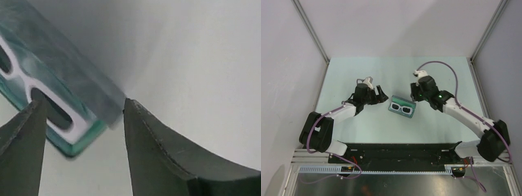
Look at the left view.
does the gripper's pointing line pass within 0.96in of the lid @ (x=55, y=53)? nope
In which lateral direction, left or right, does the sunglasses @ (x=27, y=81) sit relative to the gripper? left
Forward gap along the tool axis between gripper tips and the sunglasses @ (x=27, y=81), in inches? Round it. 4in
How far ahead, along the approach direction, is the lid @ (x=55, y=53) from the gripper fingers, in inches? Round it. 3in
